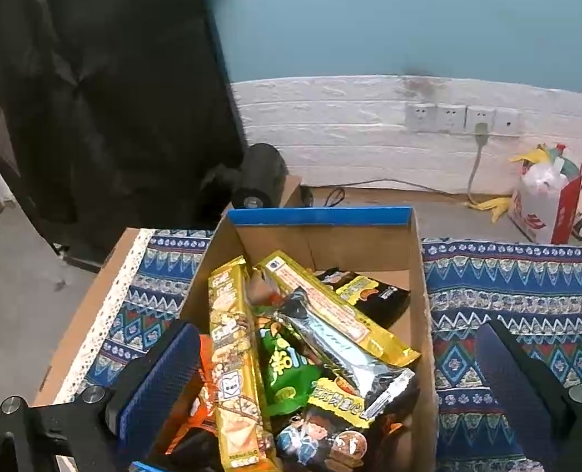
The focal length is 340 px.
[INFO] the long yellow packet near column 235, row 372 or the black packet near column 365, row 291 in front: the long yellow packet
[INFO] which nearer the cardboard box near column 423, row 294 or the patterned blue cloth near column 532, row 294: the cardboard box
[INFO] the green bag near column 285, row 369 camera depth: 28.5 cm
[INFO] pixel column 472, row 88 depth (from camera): 73.7 cm
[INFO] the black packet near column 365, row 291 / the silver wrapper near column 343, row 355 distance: 12.1 cm
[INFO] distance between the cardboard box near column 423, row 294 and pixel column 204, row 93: 75.9 cm
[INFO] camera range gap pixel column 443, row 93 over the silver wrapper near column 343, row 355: 51.9 cm
